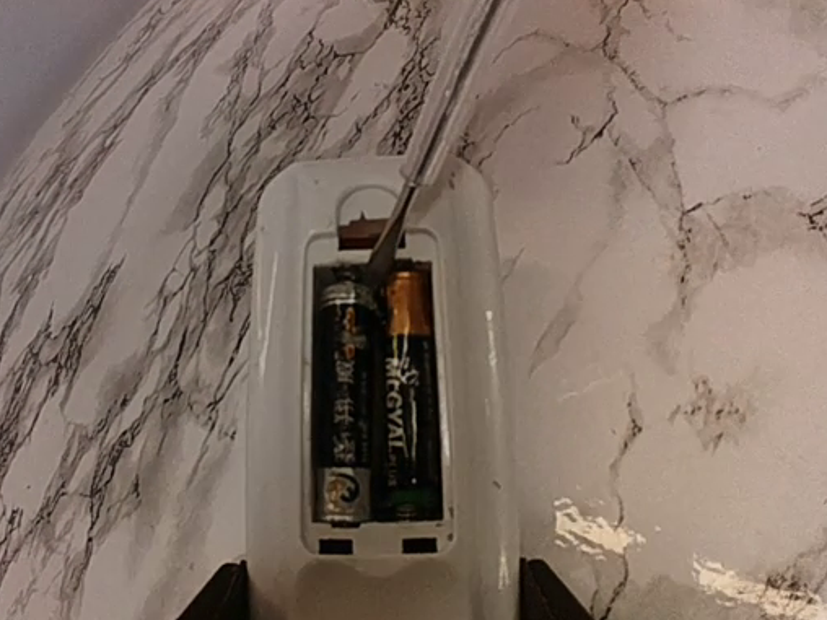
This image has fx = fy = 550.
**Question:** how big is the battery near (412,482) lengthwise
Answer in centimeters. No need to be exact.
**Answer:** Approx. 4cm

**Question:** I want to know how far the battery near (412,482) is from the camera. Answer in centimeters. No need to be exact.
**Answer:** Approx. 8cm

